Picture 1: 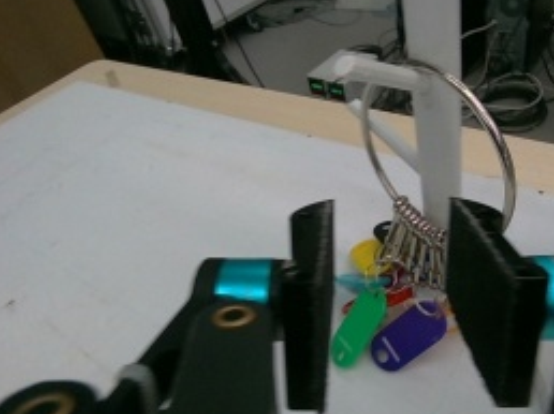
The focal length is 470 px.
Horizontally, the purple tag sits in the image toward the right.
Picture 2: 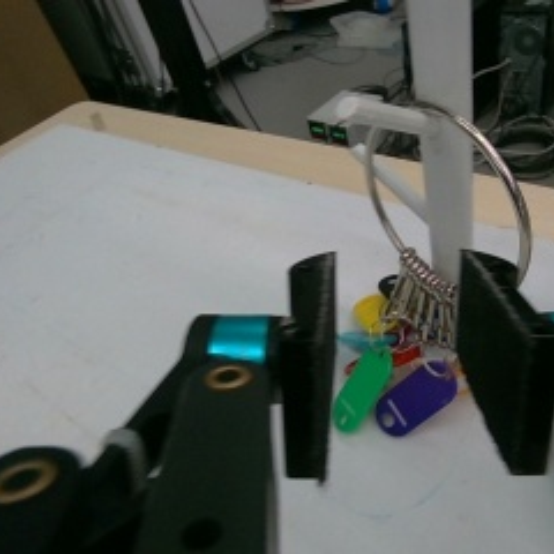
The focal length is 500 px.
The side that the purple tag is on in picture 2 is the right.
